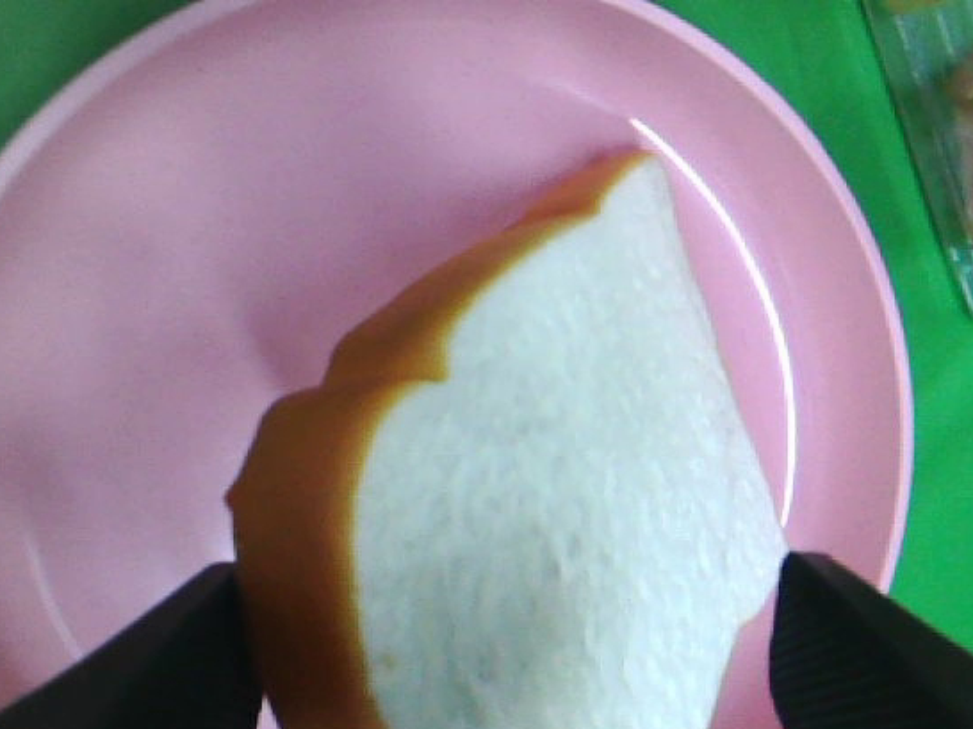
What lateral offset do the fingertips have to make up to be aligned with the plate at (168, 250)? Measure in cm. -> 6.7 centimeters to the left
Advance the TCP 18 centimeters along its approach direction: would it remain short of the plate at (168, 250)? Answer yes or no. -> no
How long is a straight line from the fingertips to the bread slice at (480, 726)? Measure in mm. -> 17 millimeters
